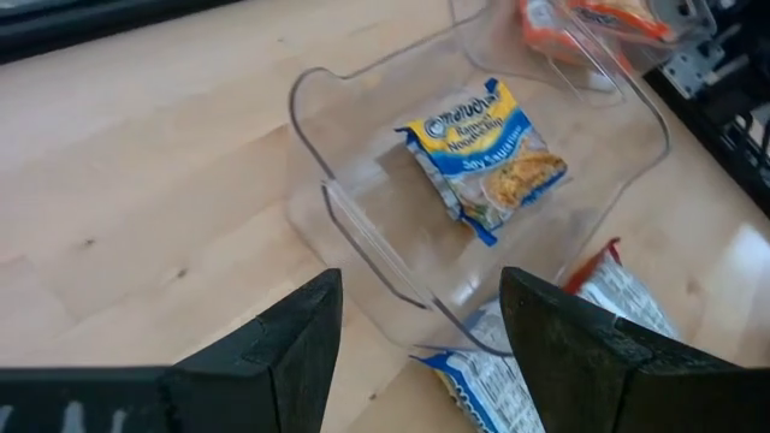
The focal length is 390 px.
The approach-axis offset between the TCP and the blue-and-yellow Maruchan packet is 0.217 metres.
The lateral move that lines the hand up with the blue-and-yellow Maruchan packet is 0.060 metres to the right.
In the eye-in-hand camera, the up/down gap between the gripper's aim and the blue-and-yellow Maruchan packet is 0.006 metres up.
